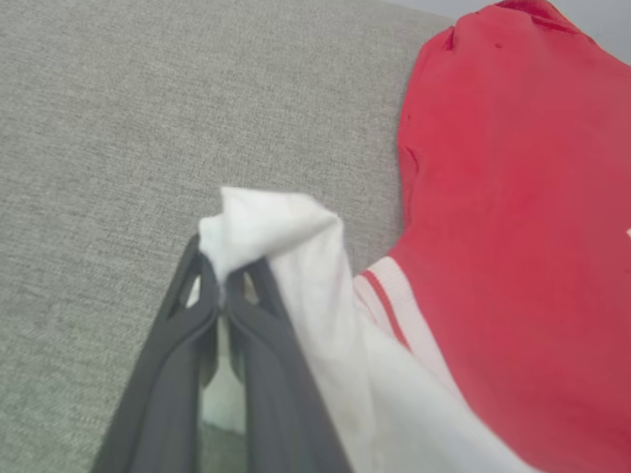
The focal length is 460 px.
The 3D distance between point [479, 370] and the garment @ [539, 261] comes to two inches.
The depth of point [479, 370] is five inches.
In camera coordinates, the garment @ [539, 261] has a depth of seven inches.
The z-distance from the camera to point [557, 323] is six inches.
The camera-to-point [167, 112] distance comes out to seven inches.
